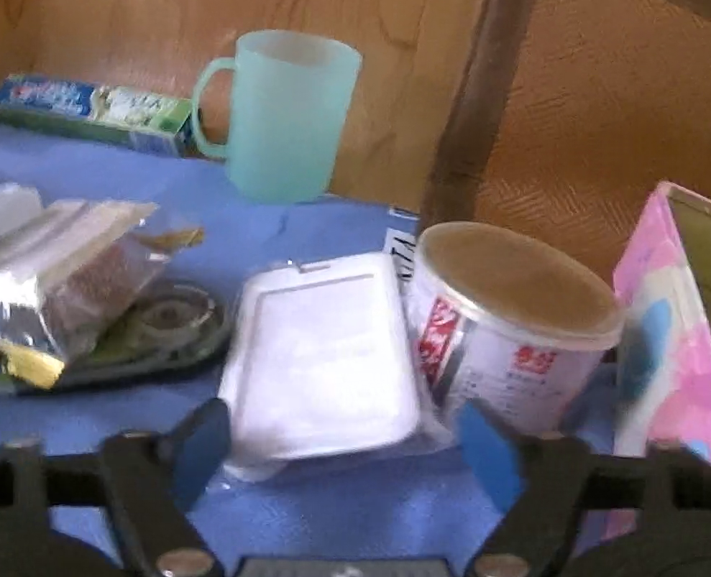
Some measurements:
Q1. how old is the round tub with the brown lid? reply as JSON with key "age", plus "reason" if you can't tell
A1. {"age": null, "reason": "can't tell an object's age from the photo"}

Q2. Find which of the small can at column 510, row 325 and the teal mug at column 280, row 117 lies farther from the camera. Format: JSON
A2. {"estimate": "teal mug"}

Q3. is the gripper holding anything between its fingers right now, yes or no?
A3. no, nothing gripped

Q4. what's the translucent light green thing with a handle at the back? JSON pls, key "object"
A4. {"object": "mug"}

